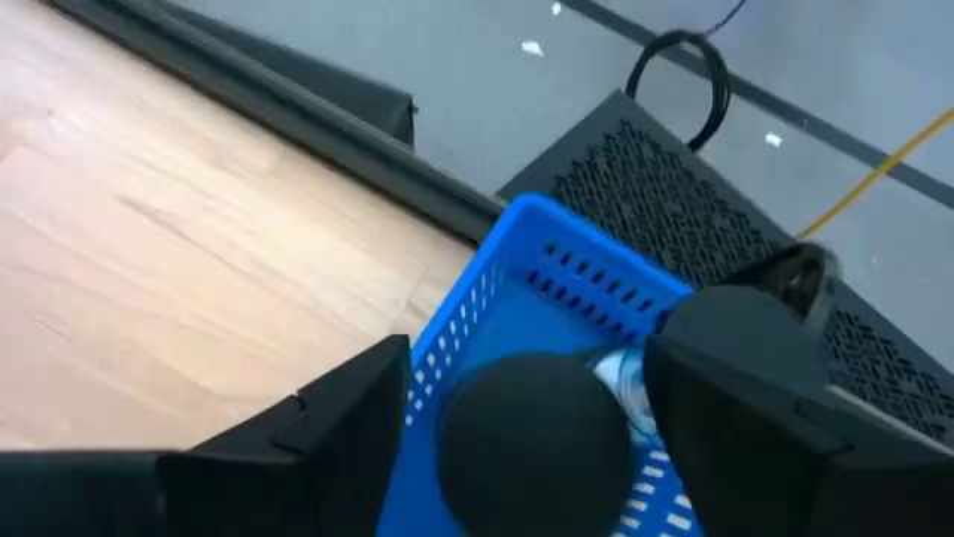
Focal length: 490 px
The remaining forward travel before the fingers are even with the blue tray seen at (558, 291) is 9.8 cm.
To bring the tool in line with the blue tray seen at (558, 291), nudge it right.
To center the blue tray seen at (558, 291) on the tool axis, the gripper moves 2.4 cm to the right and 2.7 cm down.
